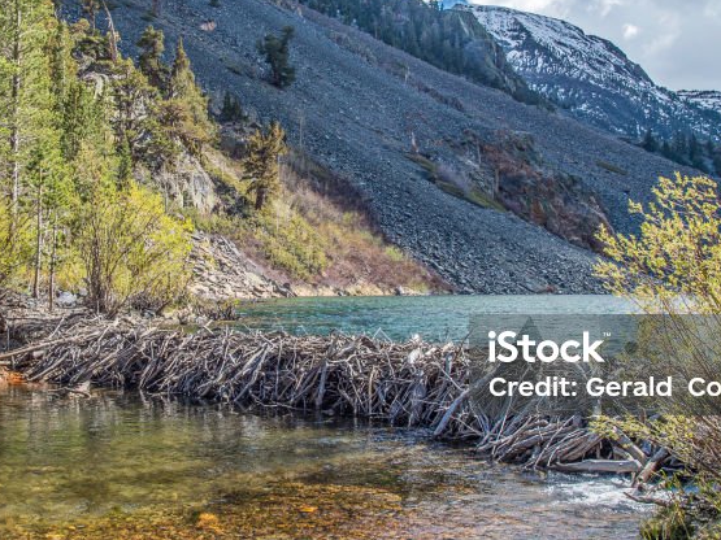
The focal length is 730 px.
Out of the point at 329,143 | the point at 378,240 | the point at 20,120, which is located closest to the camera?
the point at 20,120

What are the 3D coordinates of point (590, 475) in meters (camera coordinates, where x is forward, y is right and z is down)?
(8.73, 2.67, 2.39)

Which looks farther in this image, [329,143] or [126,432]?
[329,143]

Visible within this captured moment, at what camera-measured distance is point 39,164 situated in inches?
956

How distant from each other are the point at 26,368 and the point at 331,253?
144ft

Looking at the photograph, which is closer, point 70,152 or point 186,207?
point 70,152

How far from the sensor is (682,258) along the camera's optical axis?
212 inches

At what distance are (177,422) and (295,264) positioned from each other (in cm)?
4337

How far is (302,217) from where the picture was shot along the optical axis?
6137cm

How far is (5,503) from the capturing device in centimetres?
705

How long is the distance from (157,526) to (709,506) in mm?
4792

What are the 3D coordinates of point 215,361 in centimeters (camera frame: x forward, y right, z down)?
(1419, -285, 177)

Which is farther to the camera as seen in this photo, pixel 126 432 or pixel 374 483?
pixel 126 432

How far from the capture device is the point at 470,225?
73.7 meters

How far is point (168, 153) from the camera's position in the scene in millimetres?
50911

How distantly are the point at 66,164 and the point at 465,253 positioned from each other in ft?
150

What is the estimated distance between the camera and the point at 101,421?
37.9ft

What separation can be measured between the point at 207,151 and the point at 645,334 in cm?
5582

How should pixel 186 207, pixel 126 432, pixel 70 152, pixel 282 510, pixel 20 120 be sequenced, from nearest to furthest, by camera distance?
pixel 282 510
pixel 126 432
pixel 20 120
pixel 70 152
pixel 186 207

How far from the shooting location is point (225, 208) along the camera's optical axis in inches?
2183

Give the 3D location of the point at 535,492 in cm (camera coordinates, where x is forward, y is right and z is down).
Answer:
(801, 187, 237)

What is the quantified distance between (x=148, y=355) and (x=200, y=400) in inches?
83.9

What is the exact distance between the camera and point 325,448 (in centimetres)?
1011
